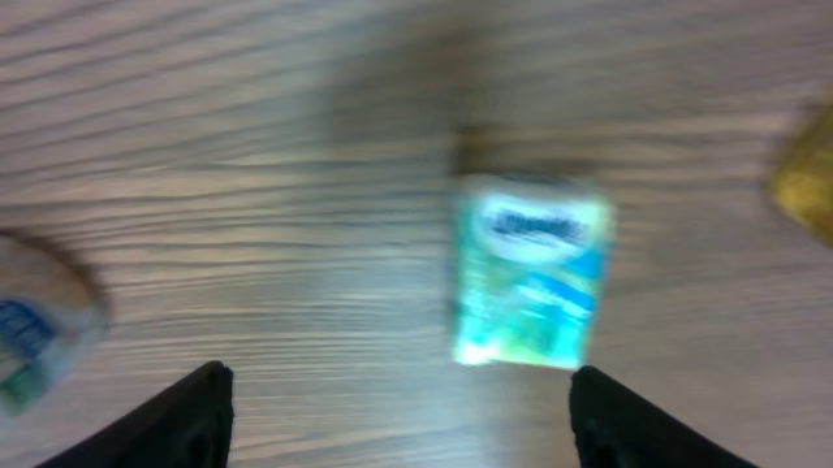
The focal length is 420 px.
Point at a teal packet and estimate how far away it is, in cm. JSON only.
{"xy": [534, 220], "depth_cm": 13.7}
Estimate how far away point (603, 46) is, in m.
0.14
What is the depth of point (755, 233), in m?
0.17
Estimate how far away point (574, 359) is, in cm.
16.2
